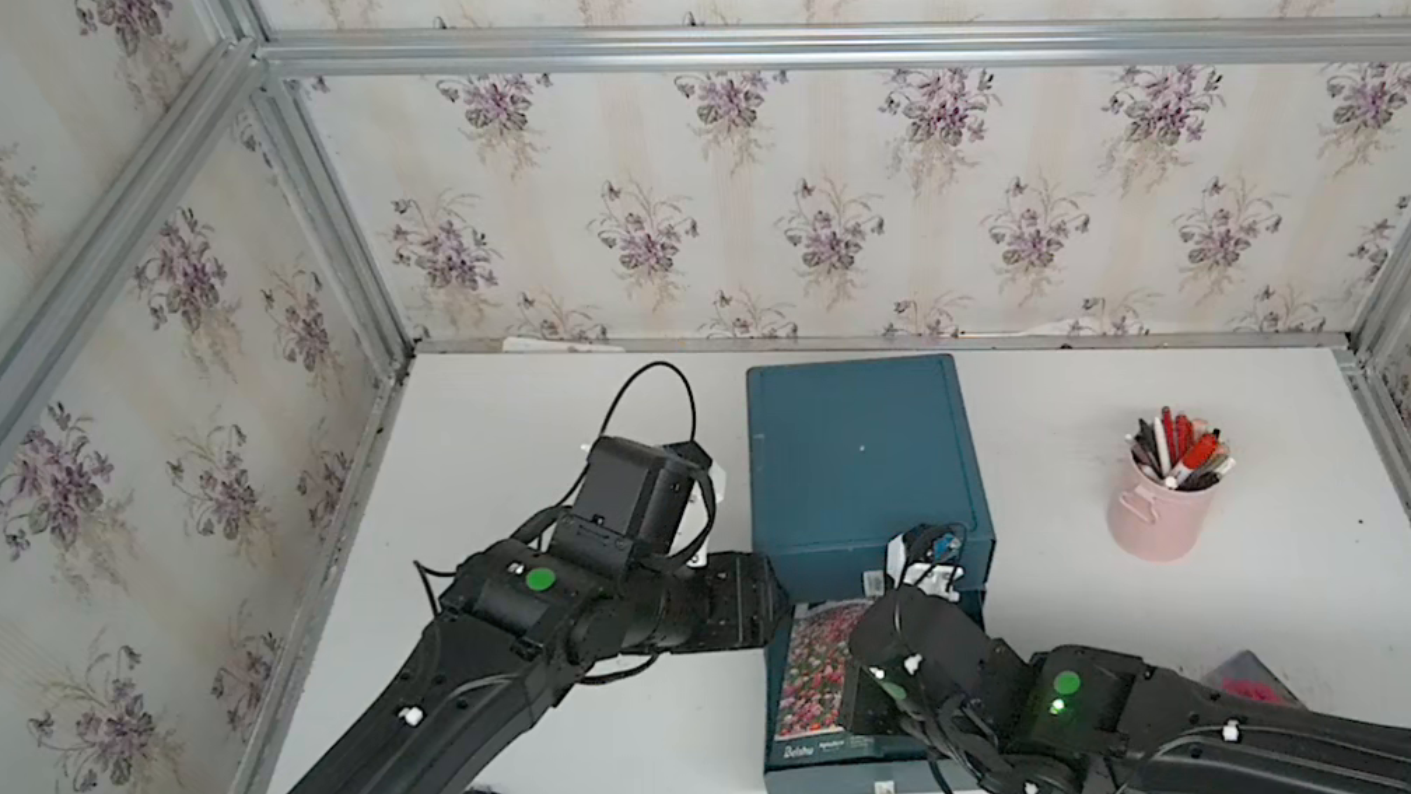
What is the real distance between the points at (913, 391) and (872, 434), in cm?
6.1
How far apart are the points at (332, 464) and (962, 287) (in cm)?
74.1
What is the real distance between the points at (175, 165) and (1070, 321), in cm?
92.2
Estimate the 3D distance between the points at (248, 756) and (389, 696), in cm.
60.1
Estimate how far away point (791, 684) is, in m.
0.838
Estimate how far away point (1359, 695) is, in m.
0.953
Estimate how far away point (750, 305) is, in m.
1.226
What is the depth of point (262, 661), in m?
0.991
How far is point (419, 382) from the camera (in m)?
1.192
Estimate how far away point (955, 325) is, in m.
1.255
